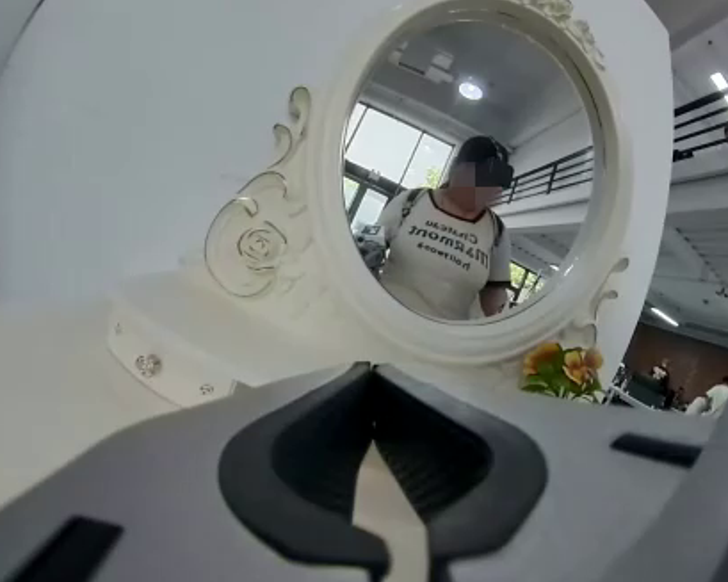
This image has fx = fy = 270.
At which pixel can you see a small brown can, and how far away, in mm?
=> no small brown can in view
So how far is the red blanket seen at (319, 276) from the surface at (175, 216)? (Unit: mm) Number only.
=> not in this picture
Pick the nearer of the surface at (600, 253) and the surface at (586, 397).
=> surface at (586, 397)
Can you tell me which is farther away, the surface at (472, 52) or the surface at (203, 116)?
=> surface at (472, 52)
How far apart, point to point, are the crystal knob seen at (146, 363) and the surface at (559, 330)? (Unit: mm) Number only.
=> 539
